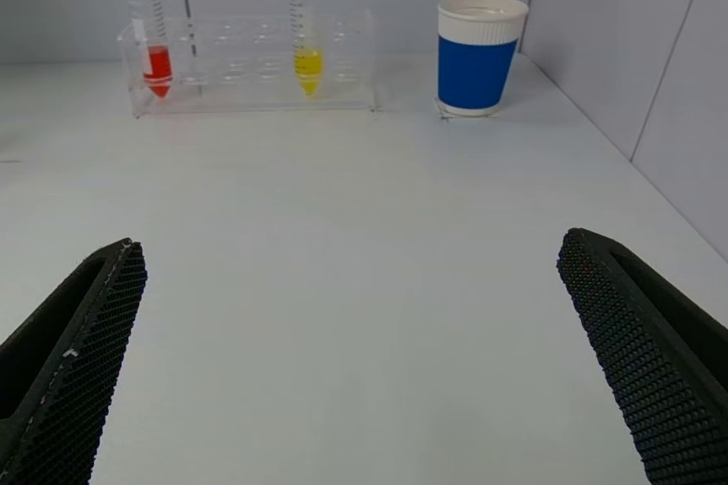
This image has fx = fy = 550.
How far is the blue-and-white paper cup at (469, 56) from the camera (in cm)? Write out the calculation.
Physical size ≈ 6.2 cm
Opposite edges: (438, 56), (513, 56)
Size in the image = 513 − 438 = 75 px
Depth = focal length × physical size ÷ size in the image = 550 × 6.2 ÷ 75 = 45.5 cm
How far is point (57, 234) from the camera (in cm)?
37.5
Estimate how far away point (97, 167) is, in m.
0.45
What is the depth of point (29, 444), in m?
0.07
